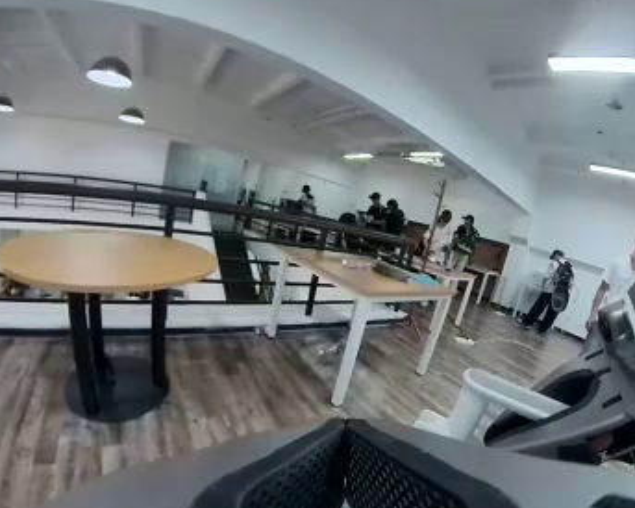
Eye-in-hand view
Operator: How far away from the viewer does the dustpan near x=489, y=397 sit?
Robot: about 16.1 cm
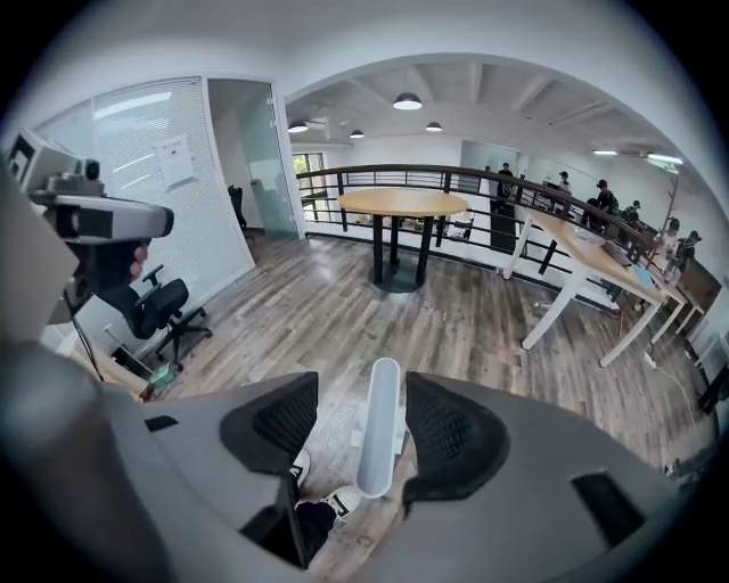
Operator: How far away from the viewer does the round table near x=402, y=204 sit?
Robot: about 97.8 cm
